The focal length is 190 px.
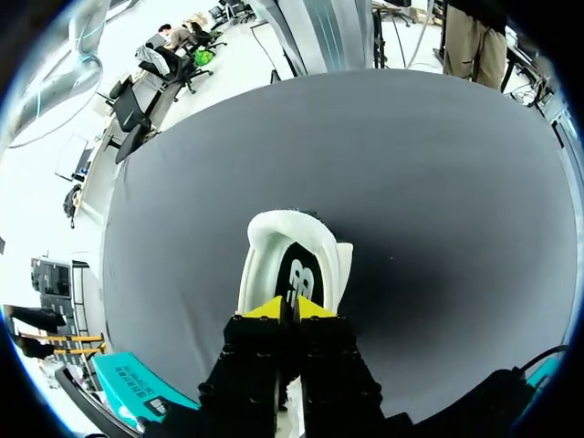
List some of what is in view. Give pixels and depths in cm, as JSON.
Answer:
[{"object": "black insole", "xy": [299, 278], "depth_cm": 16.5}]

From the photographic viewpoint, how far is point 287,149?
0.27 metres

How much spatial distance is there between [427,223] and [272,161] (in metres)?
0.23

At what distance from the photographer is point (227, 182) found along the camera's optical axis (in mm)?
291

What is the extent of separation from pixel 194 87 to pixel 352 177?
290.9 centimetres

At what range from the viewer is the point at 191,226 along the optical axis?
0.30m

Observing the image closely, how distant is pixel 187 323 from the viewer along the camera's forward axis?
0.26 metres

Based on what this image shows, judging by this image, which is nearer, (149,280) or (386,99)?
(386,99)

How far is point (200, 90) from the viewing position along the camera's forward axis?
1.85 m

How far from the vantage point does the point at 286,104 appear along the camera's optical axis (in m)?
0.29

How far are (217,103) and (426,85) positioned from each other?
45.0cm

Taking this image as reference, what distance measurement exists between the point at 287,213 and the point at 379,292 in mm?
147

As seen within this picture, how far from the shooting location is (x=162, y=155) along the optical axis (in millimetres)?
395

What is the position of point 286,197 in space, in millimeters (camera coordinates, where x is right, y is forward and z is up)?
(-5, 251, 34)

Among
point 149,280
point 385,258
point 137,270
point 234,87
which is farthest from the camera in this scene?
point 234,87

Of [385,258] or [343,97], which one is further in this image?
[343,97]

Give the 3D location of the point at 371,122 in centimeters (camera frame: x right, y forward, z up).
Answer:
(11.9, 23.7, 14.8)

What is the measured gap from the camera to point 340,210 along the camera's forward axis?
0.22 metres
